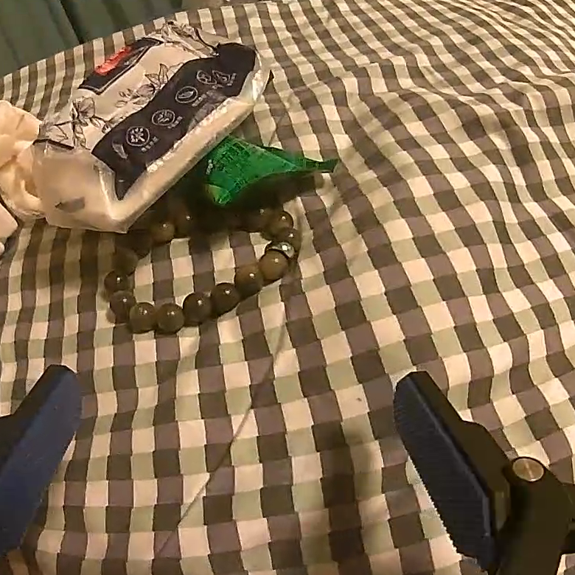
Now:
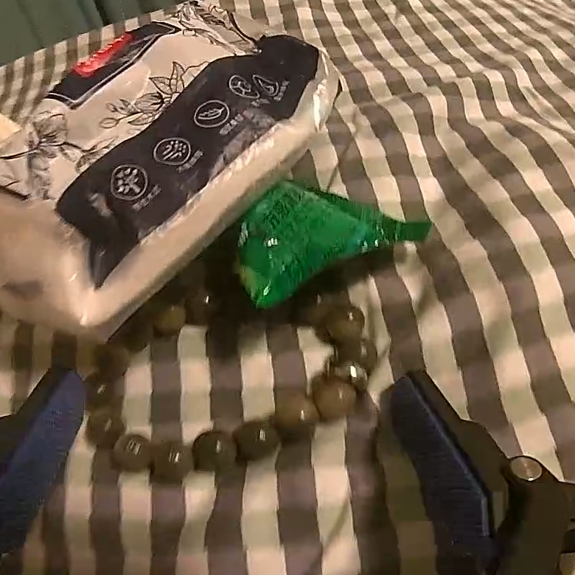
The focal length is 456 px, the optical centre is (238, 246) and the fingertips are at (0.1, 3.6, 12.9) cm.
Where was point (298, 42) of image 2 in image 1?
[243, 47]
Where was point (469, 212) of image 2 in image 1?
[368, 153]
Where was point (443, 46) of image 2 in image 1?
[363, 41]
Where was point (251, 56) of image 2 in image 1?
[211, 58]
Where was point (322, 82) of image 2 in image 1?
[258, 72]
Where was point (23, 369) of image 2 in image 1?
[58, 283]
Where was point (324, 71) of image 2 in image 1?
[259, 65]
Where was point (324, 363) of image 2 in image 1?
[266, 247]
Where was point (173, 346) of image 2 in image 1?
[167, 251]
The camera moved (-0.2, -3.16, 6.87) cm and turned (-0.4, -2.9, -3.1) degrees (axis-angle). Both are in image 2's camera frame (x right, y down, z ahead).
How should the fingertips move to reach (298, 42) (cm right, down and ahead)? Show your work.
In image 1: (243, 47)
Lens distortion: too large to triangulate
Estimated depth ≈ 14.1 cm
Right of the camera ≈ 2.0 cm
Down from the camera ≈ -6.9 cm
From the fingertips = (right, down, depth) − fingertips = (2.0, -6.9, 14.1) − (0.1, 3.6, 12.9) = (1.9, -10.5, 1.2) cm
If I closed now, would that point be between the fingertips? no
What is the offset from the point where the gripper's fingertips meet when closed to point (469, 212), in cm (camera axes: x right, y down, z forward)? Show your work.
In image 1: (368, 153)
Lens distortion: too large to triangulate
Estimated depth ≈ 13.6 cm
Right of the camera ≈ 7.6 cm
Down from the camera ≈ -1.1 cm
From the fingertips = (right, down, depth) − fingertips = (7.6, -1.1, 13.6) − (0.1, 3.6, 12.9) = (7.5, -4.7, 0.7) cm
If I closed now, would that point be between the fingertips? no
